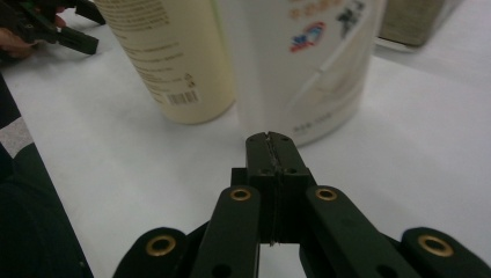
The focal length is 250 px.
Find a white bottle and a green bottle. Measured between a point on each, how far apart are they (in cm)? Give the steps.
White bottle: pixel (307, 64), depth ≈ 13.7 cm
Green bottle: pixel (167, 57), depth ≈ 16.4 cm
Offset in the image plane ≈ 8.6 cm
Depth offset = 16.4 - 13.7 = 2.7 cm
Total distance = √(offset in the image plane² + depth offset²) = √(8.6² + 2.7²) = 9.0 cm
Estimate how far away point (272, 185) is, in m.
0.08
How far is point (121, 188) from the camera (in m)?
0.20
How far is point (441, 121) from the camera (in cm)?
18.2
